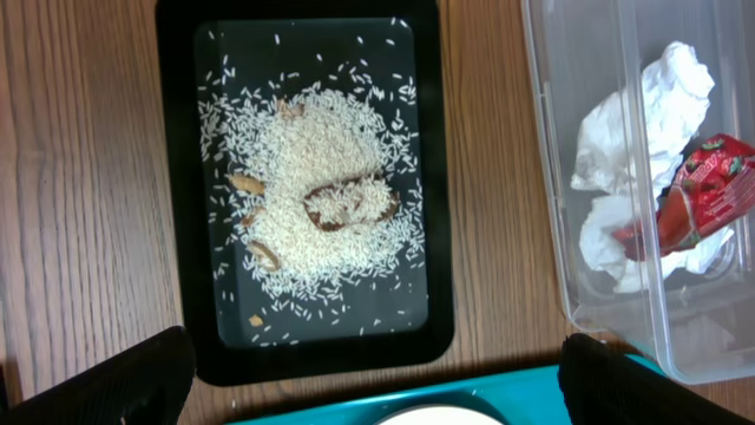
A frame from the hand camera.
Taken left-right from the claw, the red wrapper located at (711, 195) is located 26.7cm right.
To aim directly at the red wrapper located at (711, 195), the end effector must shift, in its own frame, down.
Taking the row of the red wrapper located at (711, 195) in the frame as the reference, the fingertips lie below it.
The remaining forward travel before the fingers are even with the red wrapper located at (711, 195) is 20.9cm.
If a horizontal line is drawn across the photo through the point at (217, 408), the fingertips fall above it.
